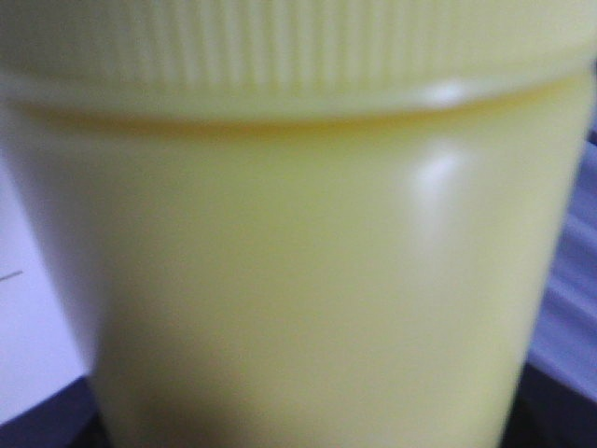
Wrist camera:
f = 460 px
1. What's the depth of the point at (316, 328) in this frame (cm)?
The range from the camera to the point at (316, 328) is 7.6 cm.
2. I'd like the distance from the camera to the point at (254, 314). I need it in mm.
Along the camera's viewing axis, the point at (254, 314) is 75 mm out.
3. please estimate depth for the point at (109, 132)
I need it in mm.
The point at (109, 132) has a depth from the camera of 93 mm.
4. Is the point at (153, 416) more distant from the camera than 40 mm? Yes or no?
yes
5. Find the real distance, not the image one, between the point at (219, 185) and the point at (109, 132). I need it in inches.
The distance from the point at (219, 185) to the point at (109, 132) is 1.2 in.
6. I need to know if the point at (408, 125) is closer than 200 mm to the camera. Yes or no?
yes
